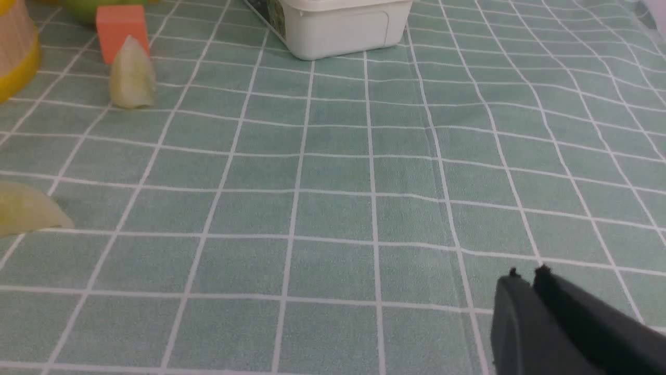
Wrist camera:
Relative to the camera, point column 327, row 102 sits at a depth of 15 inches.
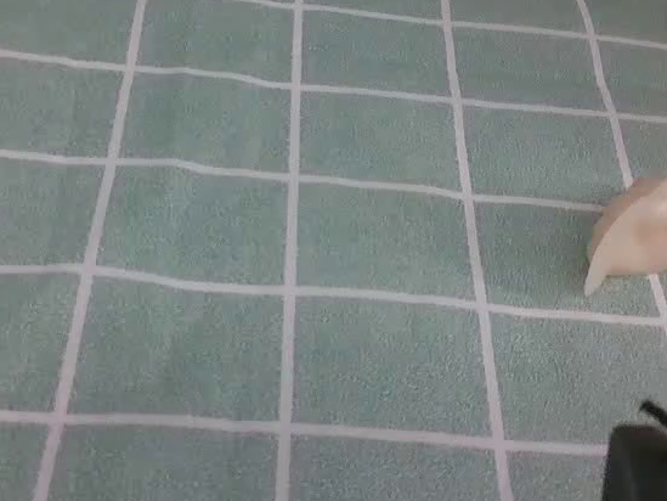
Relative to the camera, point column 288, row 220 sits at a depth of 11 inches.
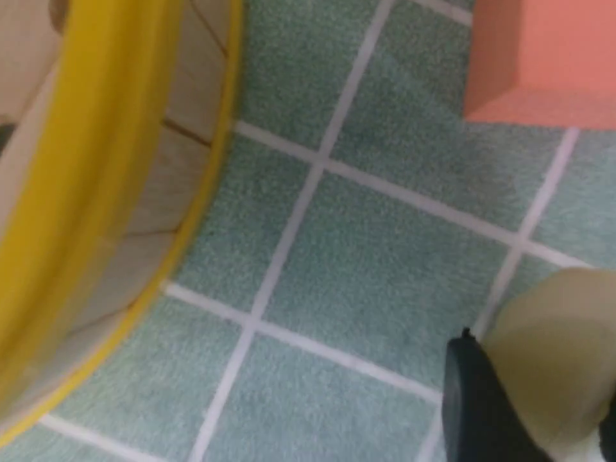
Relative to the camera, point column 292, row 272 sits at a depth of 5 inches.
